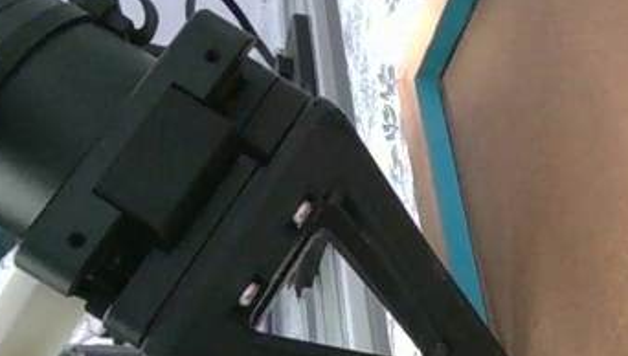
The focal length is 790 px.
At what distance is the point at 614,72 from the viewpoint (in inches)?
6.50

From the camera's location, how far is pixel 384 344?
342mm

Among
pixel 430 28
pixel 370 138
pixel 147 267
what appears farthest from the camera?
pixel 370 138

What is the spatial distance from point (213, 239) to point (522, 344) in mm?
84

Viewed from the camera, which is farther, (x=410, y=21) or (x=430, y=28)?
(x=410, y=21)

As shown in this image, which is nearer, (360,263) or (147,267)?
(147,267)

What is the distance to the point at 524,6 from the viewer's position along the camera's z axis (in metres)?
0.21

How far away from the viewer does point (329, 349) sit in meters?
0.18

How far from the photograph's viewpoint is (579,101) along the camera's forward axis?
0.18 meters

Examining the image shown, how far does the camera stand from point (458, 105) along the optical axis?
0.25 m

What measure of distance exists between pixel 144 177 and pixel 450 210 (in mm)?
107

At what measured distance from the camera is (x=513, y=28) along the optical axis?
216 millimetres

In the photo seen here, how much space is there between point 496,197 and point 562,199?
35 mm

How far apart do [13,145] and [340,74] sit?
0.975 feet

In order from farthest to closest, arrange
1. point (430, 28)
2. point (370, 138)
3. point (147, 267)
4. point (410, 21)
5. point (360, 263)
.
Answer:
point (370, 138), point (410, 21), point (430, 28), point (360, 263), point (147, 267)

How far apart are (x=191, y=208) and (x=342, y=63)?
31.2cm

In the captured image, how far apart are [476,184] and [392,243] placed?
58mm

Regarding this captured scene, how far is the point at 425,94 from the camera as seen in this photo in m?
0.27

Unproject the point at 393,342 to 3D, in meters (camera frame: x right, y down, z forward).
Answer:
(0.034, 0.068, 0.327)

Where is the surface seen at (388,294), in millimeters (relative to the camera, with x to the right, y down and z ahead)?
(18, 28, 188)

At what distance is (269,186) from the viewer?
0.17 metres

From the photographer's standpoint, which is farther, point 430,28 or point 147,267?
point 430,28

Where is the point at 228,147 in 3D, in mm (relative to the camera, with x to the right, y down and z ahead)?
(-17, -6, 170)
